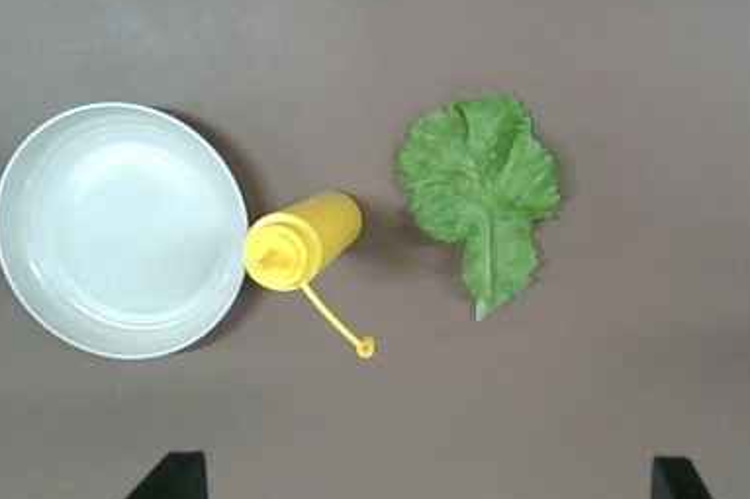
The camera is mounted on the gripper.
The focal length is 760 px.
Q1. For the fingers to point straight at the green lettuce leaf, how much horizontal and vertical travel is needed? In millimetres, please.
A1. 6 mm right, 33 mm up

Q2. how far in front of the tool tip is the green lettuce leaf, along the approach
In millimetres, please.
A2. About 409 mm

